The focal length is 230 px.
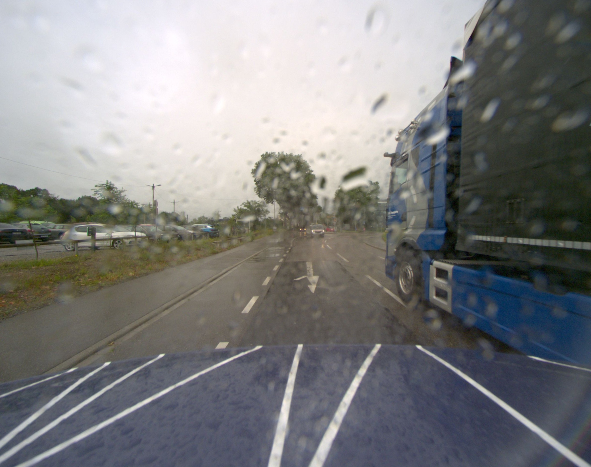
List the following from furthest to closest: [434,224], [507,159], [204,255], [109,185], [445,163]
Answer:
1. [204,255]
2. [109,185]
3. [434,224]
4. [445,163]
5. [507,159]

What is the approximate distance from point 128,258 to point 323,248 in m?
10.3

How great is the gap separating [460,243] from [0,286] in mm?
8600

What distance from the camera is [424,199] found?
12.4 feet

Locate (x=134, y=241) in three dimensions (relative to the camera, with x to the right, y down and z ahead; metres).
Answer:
(-7.67, 0.38, 11.20)

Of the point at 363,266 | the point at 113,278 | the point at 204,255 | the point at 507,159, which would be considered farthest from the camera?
the point at 204,255

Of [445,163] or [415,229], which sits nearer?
[445,163]

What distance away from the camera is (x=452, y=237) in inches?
119

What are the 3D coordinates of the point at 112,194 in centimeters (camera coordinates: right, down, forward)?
(-760, -161, 975)

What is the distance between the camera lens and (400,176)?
483cm

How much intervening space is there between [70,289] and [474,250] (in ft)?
26.7

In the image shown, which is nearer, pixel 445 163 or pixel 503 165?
pixel 503 165

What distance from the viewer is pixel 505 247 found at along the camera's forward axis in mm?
2154

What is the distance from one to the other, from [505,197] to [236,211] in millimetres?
42674

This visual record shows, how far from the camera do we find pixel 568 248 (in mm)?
1659

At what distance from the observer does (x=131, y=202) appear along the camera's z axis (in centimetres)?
1122

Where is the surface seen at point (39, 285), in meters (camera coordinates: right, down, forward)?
(-5.81, 1.17, 5.40)

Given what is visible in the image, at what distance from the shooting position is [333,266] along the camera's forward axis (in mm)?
8469

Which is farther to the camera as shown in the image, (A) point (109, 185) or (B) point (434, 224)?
(A) point (109, 185)

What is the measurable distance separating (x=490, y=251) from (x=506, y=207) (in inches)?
38.5

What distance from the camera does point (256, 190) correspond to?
2877 inches

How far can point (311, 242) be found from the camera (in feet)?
65.2

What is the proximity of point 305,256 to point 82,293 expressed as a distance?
8.10 meters
